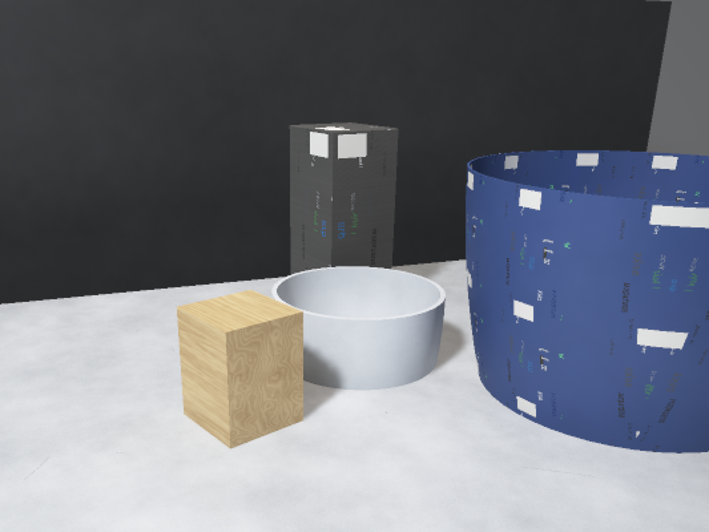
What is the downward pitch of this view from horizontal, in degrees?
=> 16°
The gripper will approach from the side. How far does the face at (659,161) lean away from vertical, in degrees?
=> 1°
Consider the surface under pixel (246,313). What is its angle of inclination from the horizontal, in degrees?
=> 0°
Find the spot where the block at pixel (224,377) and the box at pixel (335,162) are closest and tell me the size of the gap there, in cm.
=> 15 centimetres
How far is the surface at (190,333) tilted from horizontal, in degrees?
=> 90°
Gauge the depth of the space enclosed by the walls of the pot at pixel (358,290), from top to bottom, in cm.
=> 5 centimetres
